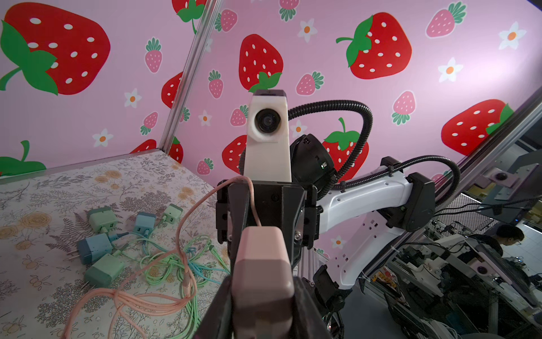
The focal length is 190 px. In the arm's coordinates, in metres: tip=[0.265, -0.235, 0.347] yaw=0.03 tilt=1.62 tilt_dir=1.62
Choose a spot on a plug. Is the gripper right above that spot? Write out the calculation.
Plug: pixel (264, 264)
Spot straight below the gripper: (261, 287)
Gap right in the picture ≈ -0.006 m
Gap up in the picture ≈ 0.000 m
Picture right, in the arm's axes = (cos(yaw), sin(yaw)) = (cos(0.03), sin(0.03)) = (1.000, 0.030)
Picture up, in the arm's axes = (-sin(yaw), cos(yaw)) = (-0.030, 1.000)
Move = gap right × picture right + gap up × picture up = -0.006 × (1.000, 0.030) + 0.000 × (-0.030, 1.000) = (-0.006, 0.000) m
Target = tip + move = (0.265, -0.235) + (-0.006, 0.000) = (0.259, -0.235) m
Length of the move = √((-0.006)² + 0.000²) = 0.006 m
Lined up (within 0.02 m)? 0.006 < 0.02, so yes
